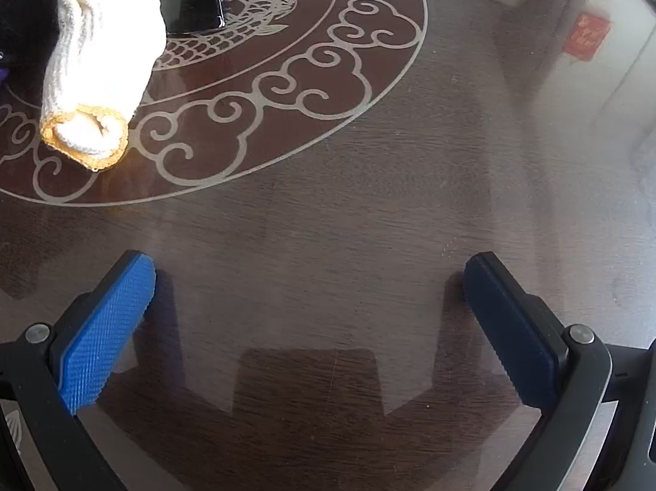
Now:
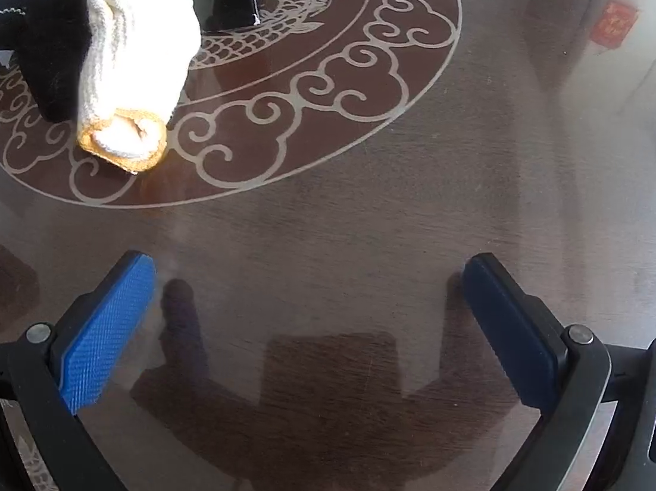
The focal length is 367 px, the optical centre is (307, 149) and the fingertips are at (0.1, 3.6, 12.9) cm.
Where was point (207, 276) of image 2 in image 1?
[167, 274]
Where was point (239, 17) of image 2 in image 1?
[204, 19]
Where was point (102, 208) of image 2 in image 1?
[64, 206]
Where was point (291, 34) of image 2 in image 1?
[256, 35]
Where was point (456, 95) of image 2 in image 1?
[421, 94]
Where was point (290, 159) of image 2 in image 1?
[250, 156]
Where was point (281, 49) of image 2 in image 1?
[245, 50]
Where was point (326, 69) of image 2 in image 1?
[289, 69]
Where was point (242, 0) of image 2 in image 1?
[207, 2]
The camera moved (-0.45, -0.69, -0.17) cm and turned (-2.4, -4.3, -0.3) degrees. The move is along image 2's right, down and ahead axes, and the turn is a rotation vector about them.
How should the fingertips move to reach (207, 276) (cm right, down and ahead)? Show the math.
Same point in image 1: (167, 274)
Lens distortion: too large to triangulate
Depth by eye ≈ 11.9 cm
Right of the camera ≈ -3.5 cm
Down from the camera ≈ 4.4 cm
Offset = (right, down, depth) − fingertips = (-3.5, 4.4, 11.9) − (0.1, 3.6, 12.9) = (-3.6, 0.8, -1.0) cm
Between the fingers? maybe
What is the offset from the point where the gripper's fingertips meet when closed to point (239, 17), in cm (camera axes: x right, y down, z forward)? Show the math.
Same point in image 1: (204, 19)
Lens distortion: too large to triangulate
Depth by eye ≈ 18.1 cm
Right of the camera ≈ -3.6 cm
Down from the camera ≈ -6.9 cm
Offset = (right, down, depth) − fingertips = (-3.6, -6.9, 18.1) − (0.1, 3.6, 12.9) = (-3.7, -10.5, 5.2) cm
Between the fingers? no
